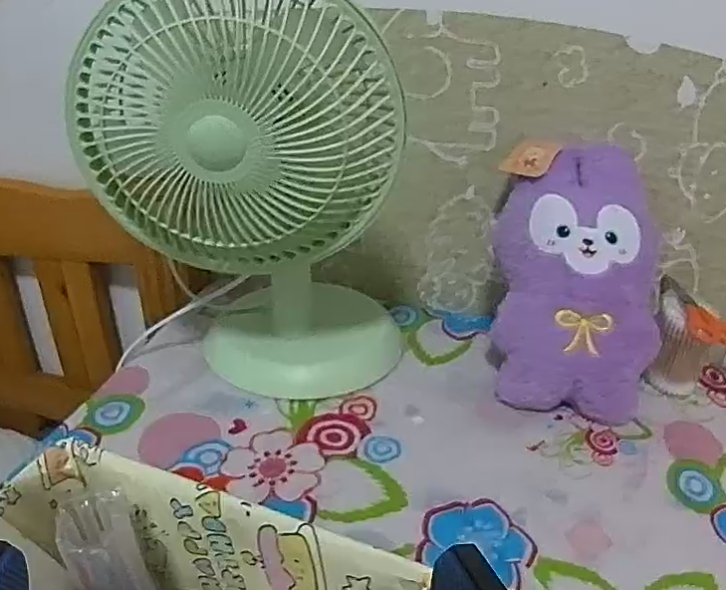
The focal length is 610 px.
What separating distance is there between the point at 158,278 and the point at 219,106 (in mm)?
336

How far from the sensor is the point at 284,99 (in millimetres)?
320

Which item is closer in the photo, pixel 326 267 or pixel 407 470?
pixel 407 470

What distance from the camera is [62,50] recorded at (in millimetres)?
565

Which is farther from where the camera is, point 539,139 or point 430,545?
point 539,139

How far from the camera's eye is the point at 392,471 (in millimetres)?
390

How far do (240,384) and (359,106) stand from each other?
239 millimetres

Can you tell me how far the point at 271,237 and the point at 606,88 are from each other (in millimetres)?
314

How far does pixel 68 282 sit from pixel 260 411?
0.367m

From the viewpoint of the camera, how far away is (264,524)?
22.6 cm

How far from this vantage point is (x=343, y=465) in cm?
39.3

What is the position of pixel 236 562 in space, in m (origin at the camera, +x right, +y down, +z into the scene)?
(-0.051, 0.113, 0.238)

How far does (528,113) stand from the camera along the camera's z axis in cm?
49.6

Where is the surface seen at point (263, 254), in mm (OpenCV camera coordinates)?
(-63, -26, 392)

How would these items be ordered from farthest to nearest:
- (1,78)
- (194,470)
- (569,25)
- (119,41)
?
(1,78)
(569,25)
(194,470)
(119,41)

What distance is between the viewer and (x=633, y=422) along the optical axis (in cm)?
44.5

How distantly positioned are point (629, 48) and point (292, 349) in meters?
0.380

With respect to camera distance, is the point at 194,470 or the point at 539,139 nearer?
the point at 194,470

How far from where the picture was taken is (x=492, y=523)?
0.351 meters

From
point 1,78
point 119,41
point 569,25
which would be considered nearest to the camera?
point 119,41

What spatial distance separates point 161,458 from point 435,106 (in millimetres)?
363

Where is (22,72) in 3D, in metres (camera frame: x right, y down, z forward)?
(-0.365, -0.268, 0.586)

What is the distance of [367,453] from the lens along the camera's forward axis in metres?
0.404
